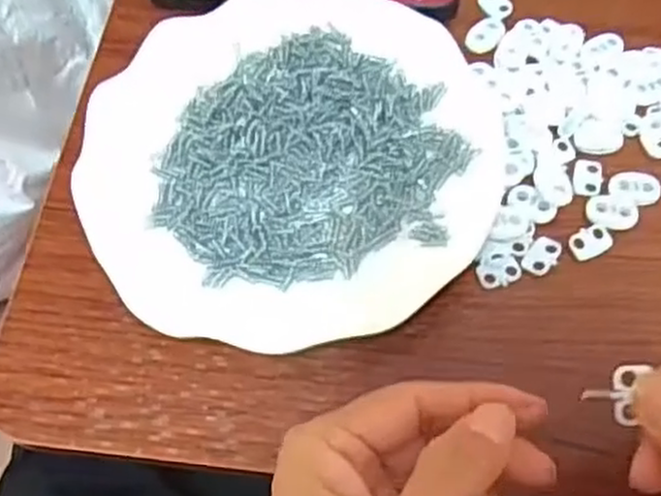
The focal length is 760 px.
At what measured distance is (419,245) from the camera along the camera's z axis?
0.324 metres

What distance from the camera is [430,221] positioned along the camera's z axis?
1.078ft

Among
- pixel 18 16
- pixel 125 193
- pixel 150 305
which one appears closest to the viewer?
pixel 150 305

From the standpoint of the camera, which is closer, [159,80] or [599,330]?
[599,330]

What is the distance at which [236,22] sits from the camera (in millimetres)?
380

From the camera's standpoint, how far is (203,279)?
0.320 metres

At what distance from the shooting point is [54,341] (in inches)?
13.11

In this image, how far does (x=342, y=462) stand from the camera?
238 mm

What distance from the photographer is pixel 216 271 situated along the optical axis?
1.064 ft

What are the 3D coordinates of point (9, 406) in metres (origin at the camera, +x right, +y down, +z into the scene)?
(-0.133, 0.066, 0.315)

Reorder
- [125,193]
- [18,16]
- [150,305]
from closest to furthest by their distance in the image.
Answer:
[150,305], [125,193], [18,16]

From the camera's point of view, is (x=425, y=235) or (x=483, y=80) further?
(x=483, y=80)

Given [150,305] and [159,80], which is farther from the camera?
[159,80]

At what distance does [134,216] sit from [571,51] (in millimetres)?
227

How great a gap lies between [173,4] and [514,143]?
0.193 meters

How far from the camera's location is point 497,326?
325 mm

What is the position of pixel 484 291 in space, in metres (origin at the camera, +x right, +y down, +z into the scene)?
(0.067, 0.019, 0.329)

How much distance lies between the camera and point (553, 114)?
1.176 feet

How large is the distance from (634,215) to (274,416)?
7.12 inches

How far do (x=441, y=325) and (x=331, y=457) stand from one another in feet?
0.341

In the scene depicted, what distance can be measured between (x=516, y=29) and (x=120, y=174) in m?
0.209

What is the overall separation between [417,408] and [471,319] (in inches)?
3.22

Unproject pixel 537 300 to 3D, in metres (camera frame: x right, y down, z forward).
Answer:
(0.090, 0.023, 0.328)
